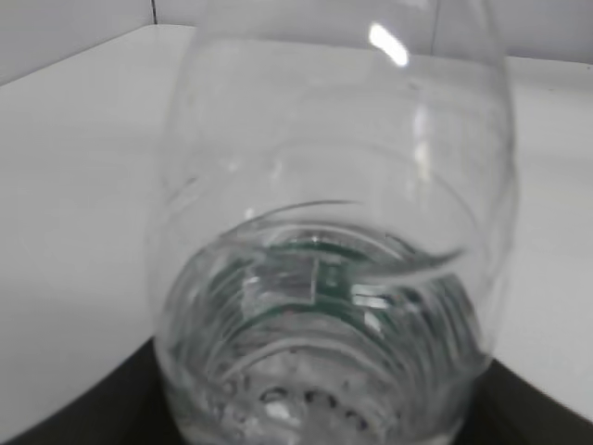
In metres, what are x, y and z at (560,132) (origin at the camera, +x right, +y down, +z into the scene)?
(0.214, -0.061, 0.374)

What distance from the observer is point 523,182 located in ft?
1.007

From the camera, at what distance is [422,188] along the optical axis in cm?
29.5

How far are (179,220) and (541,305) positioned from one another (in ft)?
0.629

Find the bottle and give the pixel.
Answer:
[329,269]

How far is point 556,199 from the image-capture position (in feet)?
0.954

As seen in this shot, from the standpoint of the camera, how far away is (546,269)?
23.6 cm

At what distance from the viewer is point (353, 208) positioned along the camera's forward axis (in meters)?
0.275

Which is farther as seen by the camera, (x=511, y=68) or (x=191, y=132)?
(x=511, y=68)

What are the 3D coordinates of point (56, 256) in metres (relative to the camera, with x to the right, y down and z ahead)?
(-0.122, 0.025, 0.234)

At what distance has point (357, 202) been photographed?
0.917ft

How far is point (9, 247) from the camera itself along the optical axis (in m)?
0.238

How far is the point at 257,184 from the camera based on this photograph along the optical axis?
294 mm

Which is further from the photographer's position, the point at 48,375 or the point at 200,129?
the point at 200,129

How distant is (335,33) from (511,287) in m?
0.368

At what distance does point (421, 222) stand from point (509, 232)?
49mm

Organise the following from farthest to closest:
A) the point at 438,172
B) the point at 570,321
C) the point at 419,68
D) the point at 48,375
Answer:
the point at 419,68
the point at 438,172
the point at 570,321
the point at 48,375

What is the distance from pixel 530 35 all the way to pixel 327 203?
41.3 cm
